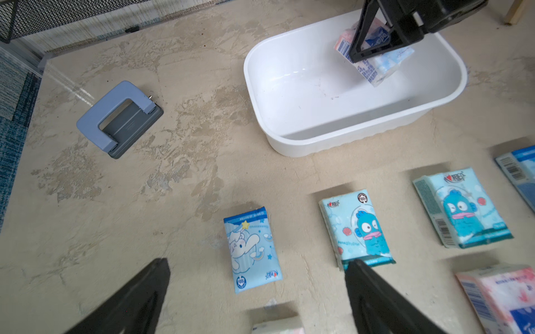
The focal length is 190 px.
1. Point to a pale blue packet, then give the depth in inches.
(252, 252), 7.8 inches
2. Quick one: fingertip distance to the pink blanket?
not in view
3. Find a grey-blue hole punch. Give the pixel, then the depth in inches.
(120, 118), 12.0 inches
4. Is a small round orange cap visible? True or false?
false
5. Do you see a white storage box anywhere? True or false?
true
